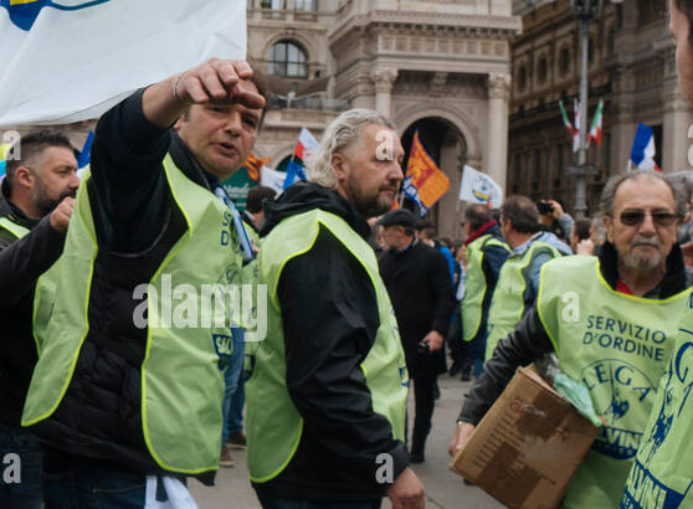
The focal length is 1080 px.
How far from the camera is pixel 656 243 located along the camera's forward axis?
372cm

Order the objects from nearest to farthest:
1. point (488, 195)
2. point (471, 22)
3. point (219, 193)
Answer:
point (219, 193), point (488, 195), point (471, 22)

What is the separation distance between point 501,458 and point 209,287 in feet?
3.89

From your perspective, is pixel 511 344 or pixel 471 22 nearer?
pixel 511 344

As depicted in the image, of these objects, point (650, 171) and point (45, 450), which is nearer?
point (45, 450)

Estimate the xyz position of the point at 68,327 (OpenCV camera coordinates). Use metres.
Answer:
(-0.77, 0.20, 2.91)

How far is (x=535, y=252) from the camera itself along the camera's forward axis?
7.69 metres

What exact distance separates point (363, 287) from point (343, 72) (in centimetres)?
4388

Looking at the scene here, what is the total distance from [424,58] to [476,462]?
4075 centimetres

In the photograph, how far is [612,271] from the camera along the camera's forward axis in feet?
12.4

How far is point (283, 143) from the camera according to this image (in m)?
46.4

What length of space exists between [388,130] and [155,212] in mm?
1045

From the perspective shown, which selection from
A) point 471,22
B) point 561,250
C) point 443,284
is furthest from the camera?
point 471,22

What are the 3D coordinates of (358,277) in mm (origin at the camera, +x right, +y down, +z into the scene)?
(32, 75, 3421)

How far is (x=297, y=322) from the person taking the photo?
130 inches

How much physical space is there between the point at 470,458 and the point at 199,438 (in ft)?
3.48

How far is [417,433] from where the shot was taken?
9.45 meters

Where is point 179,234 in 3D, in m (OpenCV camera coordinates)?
(-0.46, -0.06, 2.94)

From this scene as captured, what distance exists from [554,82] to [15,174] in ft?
202

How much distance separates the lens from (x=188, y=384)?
9.62 feet

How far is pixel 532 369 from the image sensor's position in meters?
3.67

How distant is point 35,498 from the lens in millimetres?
4122

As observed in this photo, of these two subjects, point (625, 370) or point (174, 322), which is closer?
point (174, 322)
